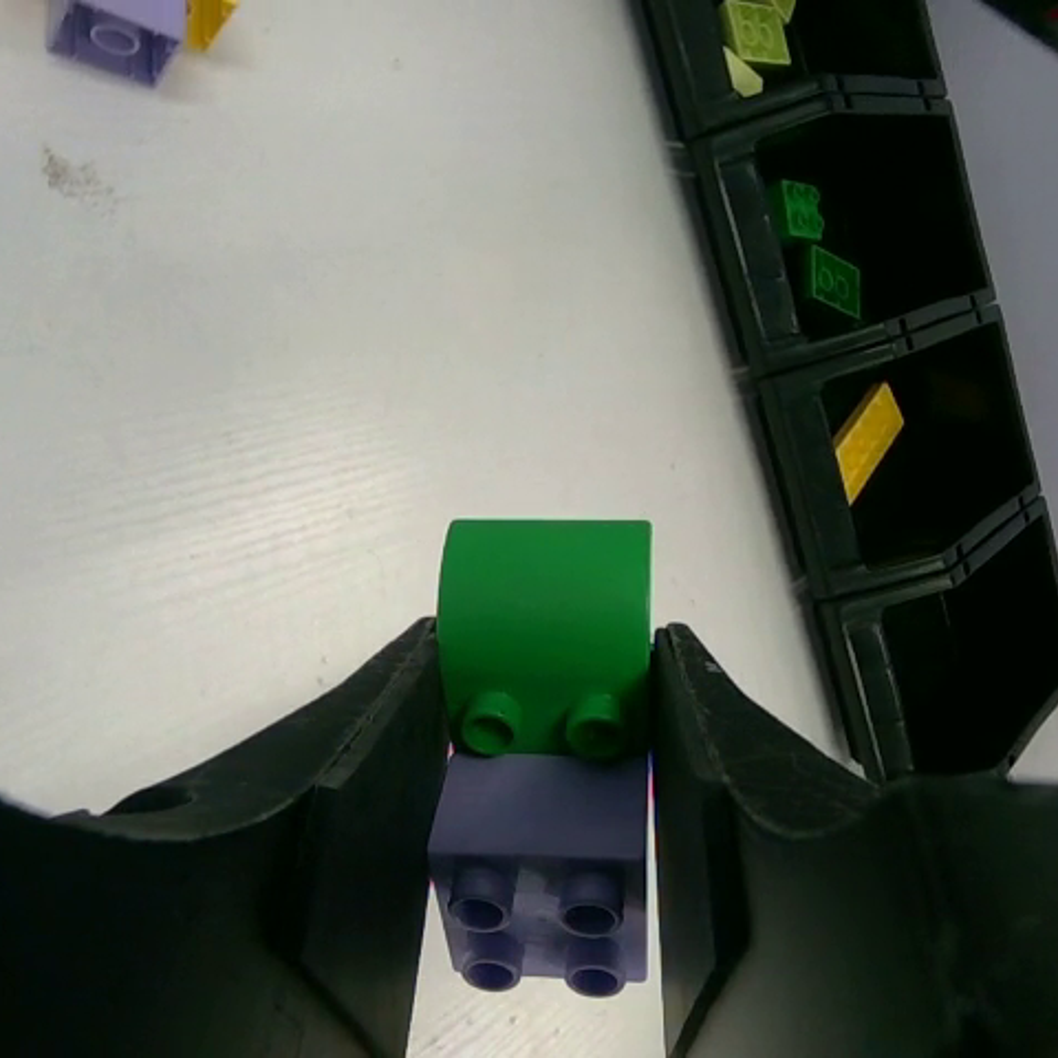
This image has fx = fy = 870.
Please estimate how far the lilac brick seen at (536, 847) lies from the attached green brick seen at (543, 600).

As the crow flies, the lilac brick seen at (536, 847) to the attached green brick seen at (543, 600) is 1.3in.

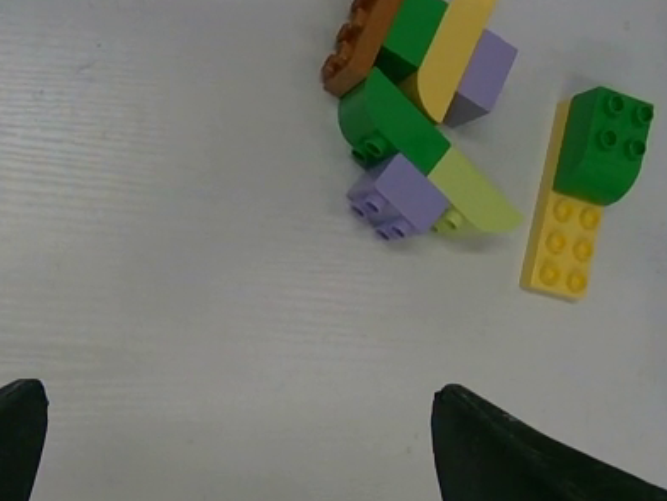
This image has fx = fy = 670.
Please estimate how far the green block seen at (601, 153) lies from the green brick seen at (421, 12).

As the crow flies, the green block seen at (601, 153) to the green brick seen at (421, 12) is 4.2in.

